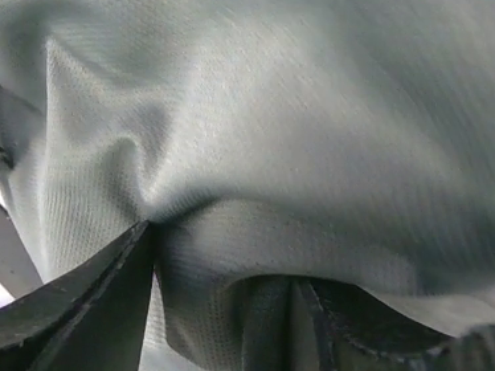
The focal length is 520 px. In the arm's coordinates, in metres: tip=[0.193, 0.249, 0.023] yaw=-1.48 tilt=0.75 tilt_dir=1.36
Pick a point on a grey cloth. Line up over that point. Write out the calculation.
Grey cloth: pixel (347, 68)
Going straight down, the gripper lands at: (211, 235)
Error right in the image ≈ 0.036 m
Error up in the image ≈ 0.065 m
Image right, in the arm's axes = (cos(yaw), sin(yaw)) = (cos(-1.48), sin(-1.48)) = (0.091, -0.996)
Image up, in the arm's axes = (-sin(yaw), cos(yaw)) = (0.996, 0.091)
Move = error right × image right + error up × image up = 0.036 × (0.091, -0.996) + 0.065 × (0.996, 0.091) = (0.068, -0.030) m
New position = tip + move = (0.193, 0.249) + (0.068, -0.030) = (0.261, 0.219) m
Distance to move = √(0.068² + (-0.030)²) = 0.074 m
Already lined up (within 0.02 m)? 0.074 ≥ 0.02, so no
